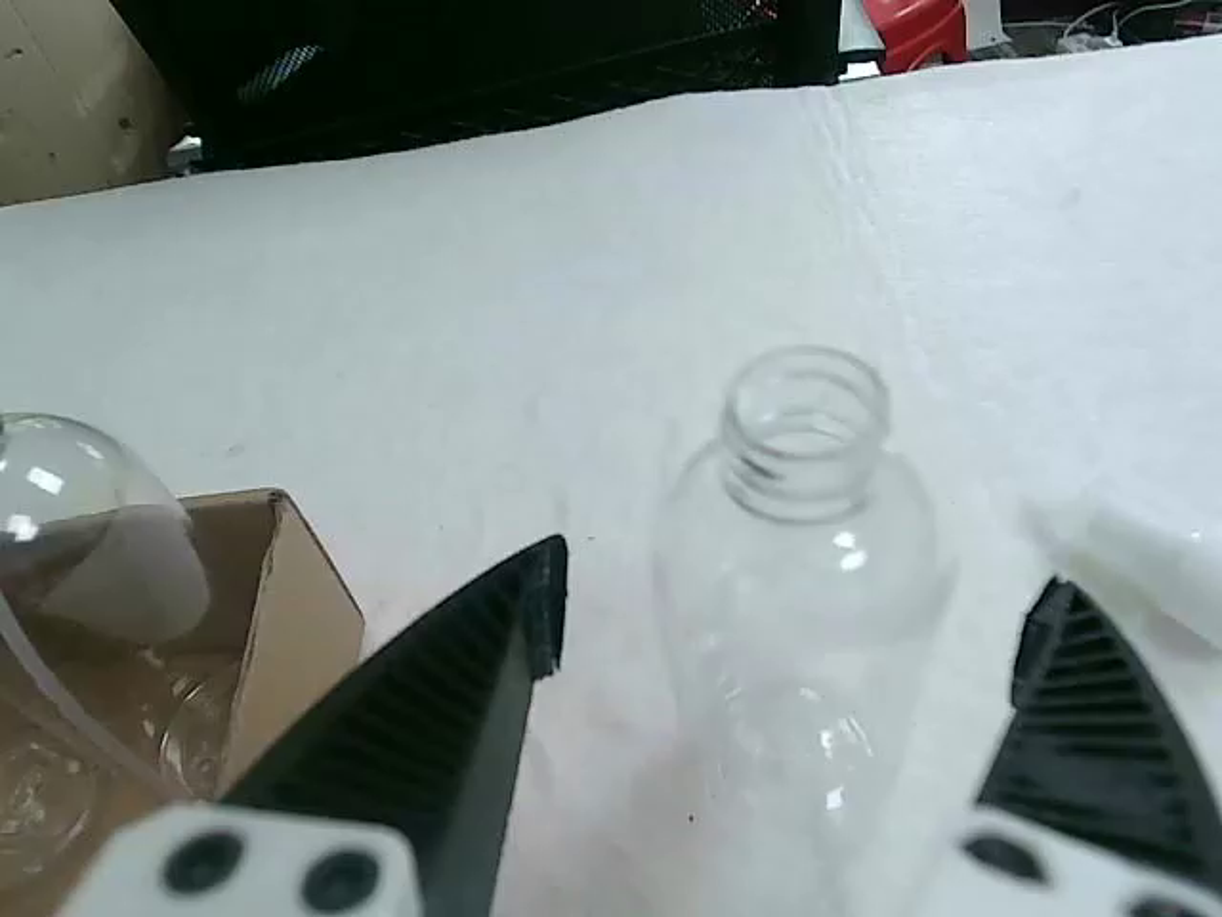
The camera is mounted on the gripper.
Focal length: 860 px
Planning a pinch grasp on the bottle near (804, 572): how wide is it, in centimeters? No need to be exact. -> 8cm.
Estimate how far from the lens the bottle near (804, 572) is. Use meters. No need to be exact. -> 0.24m.
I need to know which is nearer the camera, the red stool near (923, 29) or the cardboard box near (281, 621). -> The cardboard box.
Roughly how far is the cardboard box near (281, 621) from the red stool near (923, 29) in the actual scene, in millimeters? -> 1103mm.
